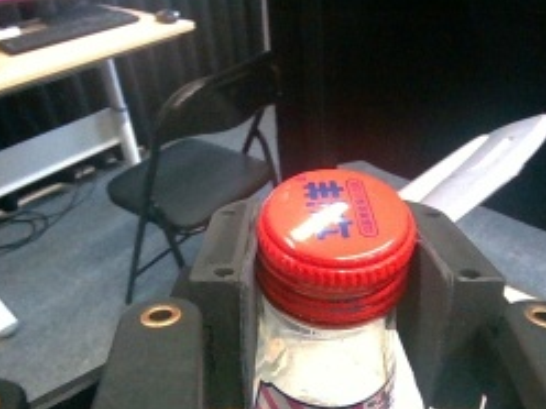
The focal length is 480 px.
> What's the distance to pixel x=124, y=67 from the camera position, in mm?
2149 mm
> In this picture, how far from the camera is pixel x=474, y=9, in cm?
129.4 cm
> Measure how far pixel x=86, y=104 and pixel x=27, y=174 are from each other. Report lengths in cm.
42.7 cm
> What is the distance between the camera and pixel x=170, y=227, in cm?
120.0 cm
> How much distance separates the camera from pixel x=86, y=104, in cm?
206.7 cm
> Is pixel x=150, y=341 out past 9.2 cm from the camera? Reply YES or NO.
NO
